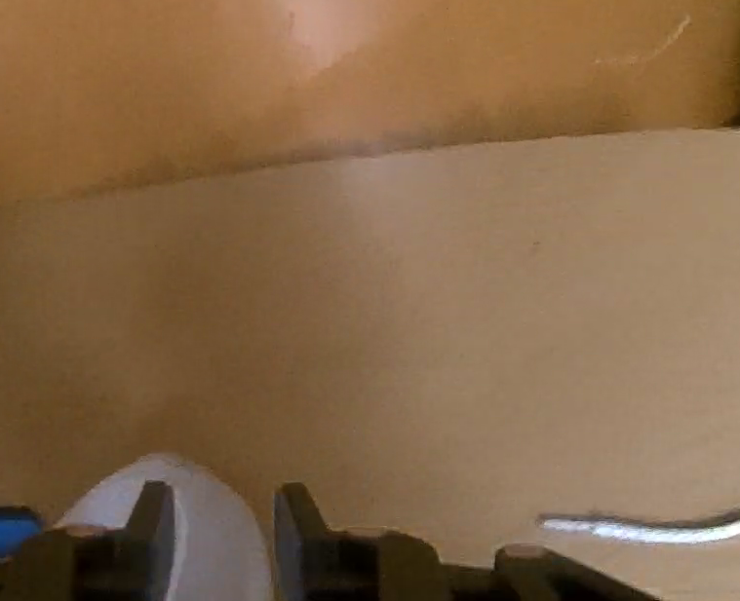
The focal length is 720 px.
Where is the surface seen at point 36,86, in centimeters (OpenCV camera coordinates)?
(-22.6, -15.2, 45.3)

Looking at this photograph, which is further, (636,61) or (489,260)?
(636,61)

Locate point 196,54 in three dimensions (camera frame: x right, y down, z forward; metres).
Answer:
(-0.109, -0.163, 0.452)

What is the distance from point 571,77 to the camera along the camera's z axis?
1.826ft

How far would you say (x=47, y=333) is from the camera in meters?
0.404

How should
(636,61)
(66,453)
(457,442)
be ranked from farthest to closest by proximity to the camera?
(636,61)
(66,453)
(457,442)

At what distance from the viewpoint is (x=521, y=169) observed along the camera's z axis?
1.292ft

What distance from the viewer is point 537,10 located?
508mm

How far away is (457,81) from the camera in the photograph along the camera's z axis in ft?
1.708

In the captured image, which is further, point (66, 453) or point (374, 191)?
point (374, 191)

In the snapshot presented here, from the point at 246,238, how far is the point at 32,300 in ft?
0.489

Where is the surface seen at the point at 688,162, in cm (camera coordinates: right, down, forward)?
(17.4, -7.3, 36.3)

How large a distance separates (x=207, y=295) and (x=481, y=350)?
15.7 centimetres

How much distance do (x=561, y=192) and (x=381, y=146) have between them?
0.626 feet

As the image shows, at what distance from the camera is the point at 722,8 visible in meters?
0.572

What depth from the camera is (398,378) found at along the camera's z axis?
318 mm

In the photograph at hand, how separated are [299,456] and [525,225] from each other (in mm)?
161

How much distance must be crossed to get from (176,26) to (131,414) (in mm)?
252

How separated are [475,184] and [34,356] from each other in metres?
0.270

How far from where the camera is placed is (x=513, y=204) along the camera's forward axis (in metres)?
0.375

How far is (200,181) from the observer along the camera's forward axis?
47.3 centimetres

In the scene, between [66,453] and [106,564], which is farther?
[66,453]

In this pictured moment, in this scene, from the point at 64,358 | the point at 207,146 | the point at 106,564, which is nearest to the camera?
the point at 106,564
